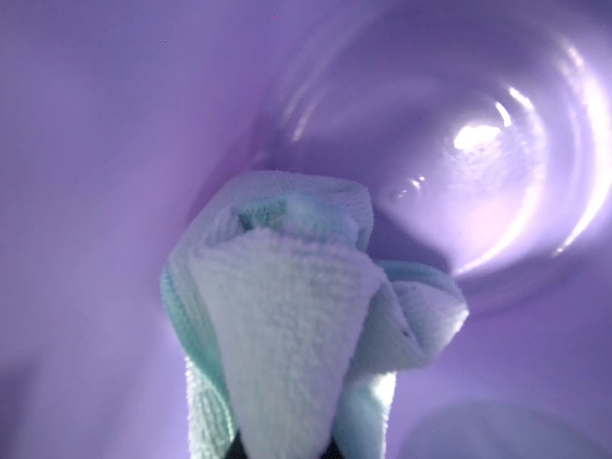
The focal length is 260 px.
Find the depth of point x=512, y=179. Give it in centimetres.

around 10.3 centimetres

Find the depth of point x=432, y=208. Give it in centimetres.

around 10.9 centimetres

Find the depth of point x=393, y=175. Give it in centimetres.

around 10.5 centimetres

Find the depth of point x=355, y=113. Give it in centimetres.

around 9.8 centimetres

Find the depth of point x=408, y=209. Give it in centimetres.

around 10.9 centimetres

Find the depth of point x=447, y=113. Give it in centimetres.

around 9.7 centimetres

